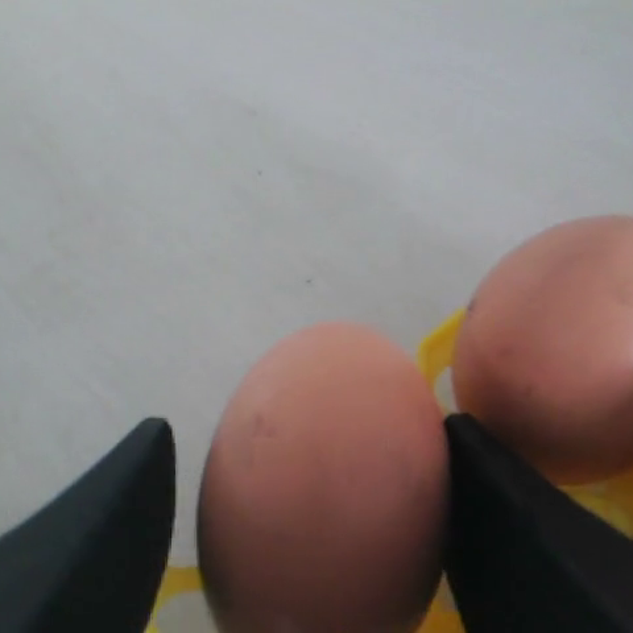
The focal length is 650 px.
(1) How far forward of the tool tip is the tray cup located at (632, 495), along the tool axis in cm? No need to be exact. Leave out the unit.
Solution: 1
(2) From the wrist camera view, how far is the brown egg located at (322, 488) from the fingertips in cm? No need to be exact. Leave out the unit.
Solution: 3
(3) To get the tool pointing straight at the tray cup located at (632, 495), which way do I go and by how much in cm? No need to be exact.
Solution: 7 to the right; 2 down
